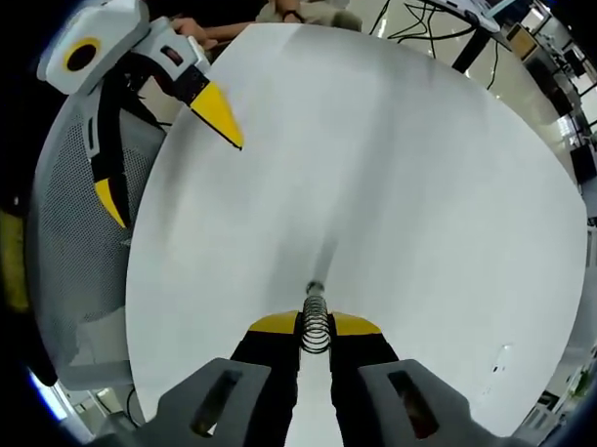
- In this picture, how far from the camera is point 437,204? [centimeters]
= 19.1
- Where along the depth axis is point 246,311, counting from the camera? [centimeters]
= 19.3
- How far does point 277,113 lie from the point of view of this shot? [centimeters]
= 21.6
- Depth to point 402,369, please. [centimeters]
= 4.9
